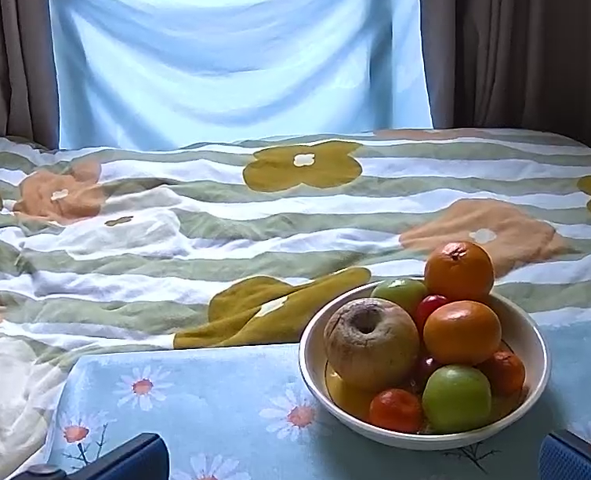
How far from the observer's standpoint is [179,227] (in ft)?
3.719

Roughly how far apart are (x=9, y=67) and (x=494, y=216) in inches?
54.62

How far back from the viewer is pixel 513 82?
1.575 meters

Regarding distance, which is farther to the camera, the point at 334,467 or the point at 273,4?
the point at 273,4

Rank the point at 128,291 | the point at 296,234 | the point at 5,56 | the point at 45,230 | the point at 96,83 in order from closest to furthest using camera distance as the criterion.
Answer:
the point at 128,291 < the point at 296,234 < the point at 45,230 < the point at 5,56 < the point at 96,83

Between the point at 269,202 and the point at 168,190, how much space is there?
0.762ft

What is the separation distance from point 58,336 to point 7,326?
0.429ft

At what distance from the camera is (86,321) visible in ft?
2.988

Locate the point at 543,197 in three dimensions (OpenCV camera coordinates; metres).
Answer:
(0.510, -0.097, 1.135)

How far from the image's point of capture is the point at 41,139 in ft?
5.569

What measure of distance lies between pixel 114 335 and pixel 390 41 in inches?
48.32

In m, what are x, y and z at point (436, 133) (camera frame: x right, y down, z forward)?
(0.354, -0.275, 1.444)

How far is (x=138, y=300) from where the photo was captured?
37.48 inches

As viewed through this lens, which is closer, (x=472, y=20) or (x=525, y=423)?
(x=525, y=423)

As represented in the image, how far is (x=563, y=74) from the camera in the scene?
5.014 ft

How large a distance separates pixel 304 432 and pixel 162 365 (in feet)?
0.512

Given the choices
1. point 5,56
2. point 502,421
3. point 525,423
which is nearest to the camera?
point 502,421

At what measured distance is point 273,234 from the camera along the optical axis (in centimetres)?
109.0

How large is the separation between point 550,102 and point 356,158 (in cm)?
69.1

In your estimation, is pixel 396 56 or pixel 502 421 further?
pixel 396 56

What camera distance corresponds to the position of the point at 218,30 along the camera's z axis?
5.386 feet

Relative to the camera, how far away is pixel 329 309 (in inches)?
19.98

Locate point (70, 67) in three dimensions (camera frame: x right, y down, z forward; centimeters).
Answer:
(-69.9, -54.4, 166.9)
